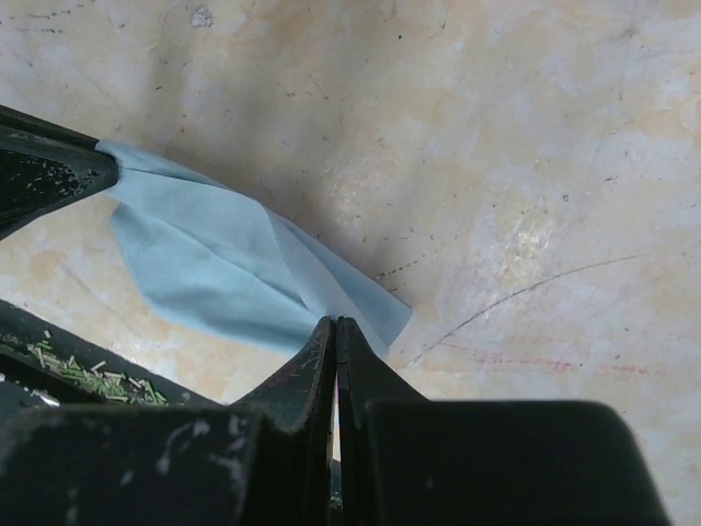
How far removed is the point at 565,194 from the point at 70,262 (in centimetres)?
22.8

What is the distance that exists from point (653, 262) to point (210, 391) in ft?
0.678

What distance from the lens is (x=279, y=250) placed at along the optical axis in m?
0.172

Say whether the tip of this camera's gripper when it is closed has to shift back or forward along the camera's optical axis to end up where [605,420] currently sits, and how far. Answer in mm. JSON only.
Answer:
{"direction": "back", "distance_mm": 115}

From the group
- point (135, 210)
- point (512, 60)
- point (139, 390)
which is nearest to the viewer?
point (512, 60)

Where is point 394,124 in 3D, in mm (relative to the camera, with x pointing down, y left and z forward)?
(-57, -18, 172)

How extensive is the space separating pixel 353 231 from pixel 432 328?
5.5cm

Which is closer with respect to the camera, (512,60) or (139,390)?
(512,60)

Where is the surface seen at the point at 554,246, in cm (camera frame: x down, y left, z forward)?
(-0.8, -8.3, 17.4)

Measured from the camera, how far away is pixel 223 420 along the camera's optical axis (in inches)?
1.31

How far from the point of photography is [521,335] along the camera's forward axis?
184mm

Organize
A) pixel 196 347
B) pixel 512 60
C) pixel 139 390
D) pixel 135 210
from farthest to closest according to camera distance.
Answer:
pixel 139 390 > pixel 196 347 > pixel 135 210 > pixel 512 60

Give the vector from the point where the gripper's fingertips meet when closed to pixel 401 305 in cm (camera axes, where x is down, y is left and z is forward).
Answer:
(-0.4, -2.6, 3.7)

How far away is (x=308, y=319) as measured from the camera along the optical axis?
0.184m

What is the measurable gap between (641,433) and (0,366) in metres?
0.326

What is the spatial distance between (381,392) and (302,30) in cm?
14.8

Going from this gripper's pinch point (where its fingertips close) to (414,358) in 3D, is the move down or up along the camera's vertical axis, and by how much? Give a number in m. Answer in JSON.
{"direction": "down", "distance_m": 0.022}

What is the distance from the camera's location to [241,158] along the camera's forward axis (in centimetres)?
18.5

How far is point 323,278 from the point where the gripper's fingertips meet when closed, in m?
0.027

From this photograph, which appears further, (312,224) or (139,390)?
(139,390)

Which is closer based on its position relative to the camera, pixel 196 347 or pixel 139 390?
pixel 196 347

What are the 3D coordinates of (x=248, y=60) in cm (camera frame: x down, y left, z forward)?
(-8.4, 4.2, 17.5)

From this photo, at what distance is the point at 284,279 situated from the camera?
0.591 ft

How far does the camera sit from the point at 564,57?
0.518ft

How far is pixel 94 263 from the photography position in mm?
208

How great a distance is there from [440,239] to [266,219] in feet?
0.236

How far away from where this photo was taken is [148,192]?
167 mm
